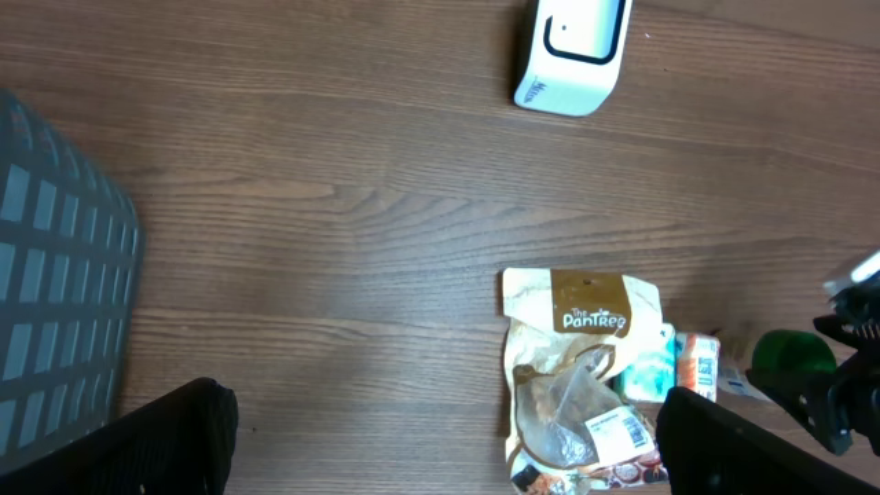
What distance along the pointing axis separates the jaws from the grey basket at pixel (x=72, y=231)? 162 millimeters
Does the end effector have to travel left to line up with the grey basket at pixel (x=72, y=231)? Yes
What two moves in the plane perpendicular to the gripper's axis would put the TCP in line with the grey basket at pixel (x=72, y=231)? 213 millimeters to the left; 31 millimeters down
